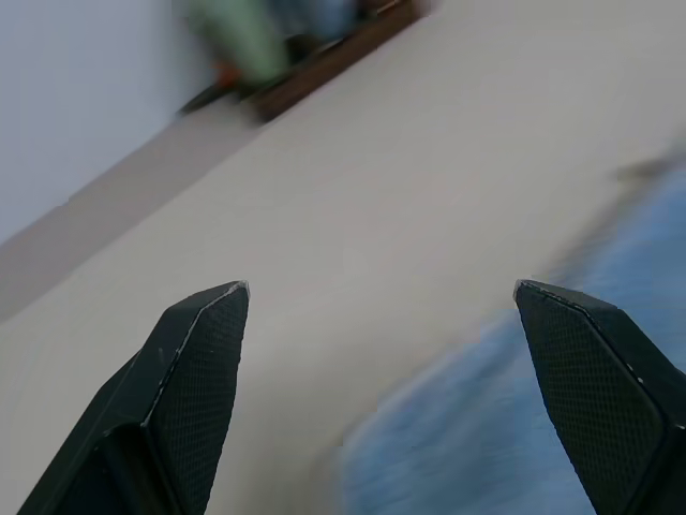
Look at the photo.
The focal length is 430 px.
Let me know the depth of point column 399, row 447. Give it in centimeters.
15.1 centimeters
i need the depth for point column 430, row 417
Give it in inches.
6.0 inches
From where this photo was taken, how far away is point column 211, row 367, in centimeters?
7.7 centimeters
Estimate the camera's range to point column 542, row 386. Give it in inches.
3.6 inches
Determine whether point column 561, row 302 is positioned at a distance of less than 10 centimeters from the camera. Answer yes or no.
yes
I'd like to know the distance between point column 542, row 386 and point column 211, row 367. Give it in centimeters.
6.9 centimeters
